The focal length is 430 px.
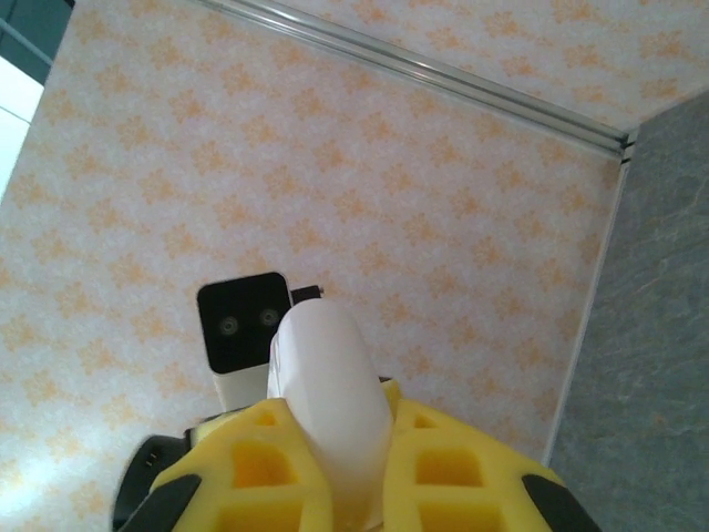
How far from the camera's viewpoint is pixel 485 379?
0.739m

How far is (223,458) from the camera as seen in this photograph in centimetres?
6.7

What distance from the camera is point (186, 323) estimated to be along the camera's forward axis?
693mm

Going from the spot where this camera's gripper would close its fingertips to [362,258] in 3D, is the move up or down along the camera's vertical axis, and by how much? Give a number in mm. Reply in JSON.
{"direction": "up", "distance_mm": 41}

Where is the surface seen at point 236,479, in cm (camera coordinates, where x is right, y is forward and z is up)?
(-1.8, 6.3, -3.2)

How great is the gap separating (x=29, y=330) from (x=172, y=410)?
0.254m

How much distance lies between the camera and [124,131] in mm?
697

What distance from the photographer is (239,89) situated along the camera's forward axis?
0.718m

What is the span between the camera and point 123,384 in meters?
0.680

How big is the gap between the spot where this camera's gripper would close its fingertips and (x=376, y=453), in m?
0.021

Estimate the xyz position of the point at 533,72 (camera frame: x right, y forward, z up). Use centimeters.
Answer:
(27.5, 67.7, 29.9)

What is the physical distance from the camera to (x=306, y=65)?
28.79 inches

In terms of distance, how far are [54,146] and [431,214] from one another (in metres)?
0.622

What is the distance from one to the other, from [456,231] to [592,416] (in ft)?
1.126

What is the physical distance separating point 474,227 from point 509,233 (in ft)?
0.206

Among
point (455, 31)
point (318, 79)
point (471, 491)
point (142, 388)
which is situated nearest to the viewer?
point (471, 491)

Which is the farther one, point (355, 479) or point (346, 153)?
point (346, 153)

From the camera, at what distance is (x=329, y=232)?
0.724m

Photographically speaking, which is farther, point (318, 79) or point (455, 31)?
point (318, 79)

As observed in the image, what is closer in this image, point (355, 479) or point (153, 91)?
point (355, 479)

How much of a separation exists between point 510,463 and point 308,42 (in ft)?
2.577

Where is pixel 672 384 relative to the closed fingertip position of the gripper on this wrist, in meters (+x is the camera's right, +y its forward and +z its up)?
(0.352, 0.388, -0.101)

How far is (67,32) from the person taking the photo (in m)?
0.695

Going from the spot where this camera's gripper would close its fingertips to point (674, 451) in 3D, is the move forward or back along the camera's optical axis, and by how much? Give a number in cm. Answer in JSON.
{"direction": "forward", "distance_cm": 36.1}

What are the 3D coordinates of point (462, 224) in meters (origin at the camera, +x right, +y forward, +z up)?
(0.179, 0.748, 0.065)

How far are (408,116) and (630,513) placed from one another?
0.634 m

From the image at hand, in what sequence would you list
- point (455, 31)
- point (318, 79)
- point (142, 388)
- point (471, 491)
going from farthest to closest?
point (318, 79)
point (142, 388)
point (455, 31)
point (471, 491)
